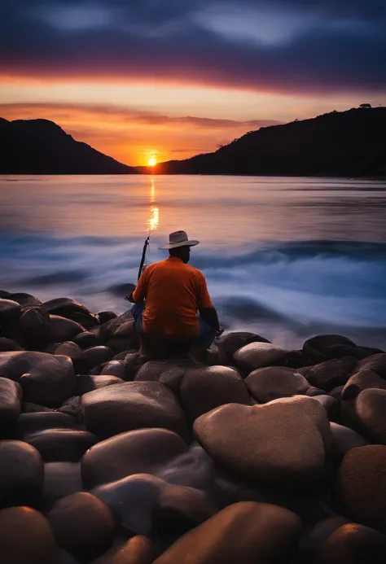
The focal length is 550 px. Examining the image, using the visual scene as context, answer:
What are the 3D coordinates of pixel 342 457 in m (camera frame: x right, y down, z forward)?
(0.98, 1.15, 3.61)

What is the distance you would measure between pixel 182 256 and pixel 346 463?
2791 millimetres

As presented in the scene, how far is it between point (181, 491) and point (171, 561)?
532 mm

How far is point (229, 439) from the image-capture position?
3.51 meters

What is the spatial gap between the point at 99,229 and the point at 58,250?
634cm

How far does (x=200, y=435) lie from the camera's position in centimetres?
371

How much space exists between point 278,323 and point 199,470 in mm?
6750

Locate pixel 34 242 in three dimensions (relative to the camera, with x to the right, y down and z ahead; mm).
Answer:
(-5893, -1454, 20547)

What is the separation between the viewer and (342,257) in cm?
1753

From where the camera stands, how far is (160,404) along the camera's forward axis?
4.15 metres

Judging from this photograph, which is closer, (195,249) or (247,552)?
(247,552)

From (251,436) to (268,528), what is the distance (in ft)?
2.42

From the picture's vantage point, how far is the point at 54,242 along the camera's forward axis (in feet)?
67.4

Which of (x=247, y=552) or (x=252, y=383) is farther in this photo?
(x=252, y=383)

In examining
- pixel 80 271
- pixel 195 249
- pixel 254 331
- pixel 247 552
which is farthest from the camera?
pixel 195 249

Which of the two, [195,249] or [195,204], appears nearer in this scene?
[195,249]

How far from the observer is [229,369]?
4688 millimetres

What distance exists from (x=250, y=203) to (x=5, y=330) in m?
41.1

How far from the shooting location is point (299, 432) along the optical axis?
11.4ft

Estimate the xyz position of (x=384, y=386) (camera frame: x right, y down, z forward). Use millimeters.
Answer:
(1582, 866, 4555)

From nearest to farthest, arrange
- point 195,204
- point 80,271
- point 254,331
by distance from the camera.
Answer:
point 254,331, point 80,271, point 195,204

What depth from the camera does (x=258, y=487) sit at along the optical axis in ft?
11.0

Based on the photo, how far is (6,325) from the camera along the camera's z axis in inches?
264
